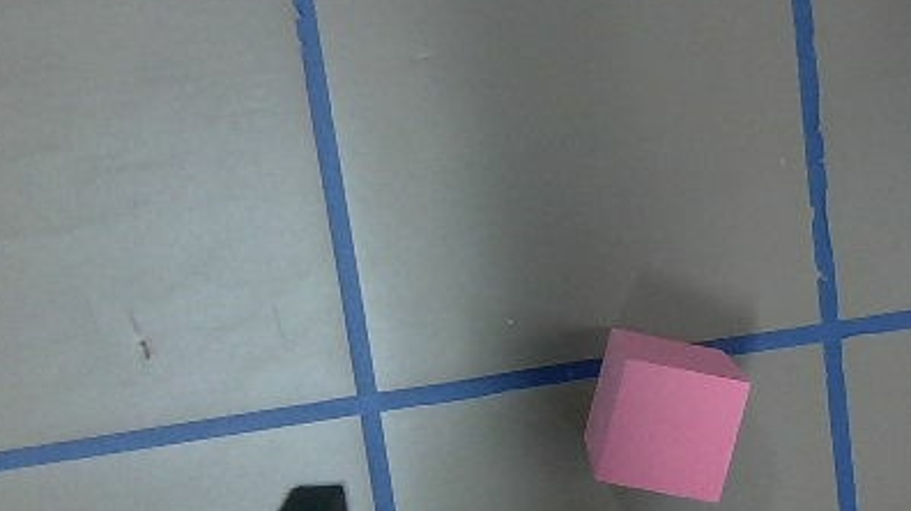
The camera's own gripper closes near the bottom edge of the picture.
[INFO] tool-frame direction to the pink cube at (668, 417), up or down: down
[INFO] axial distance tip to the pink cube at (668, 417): 0.311 m
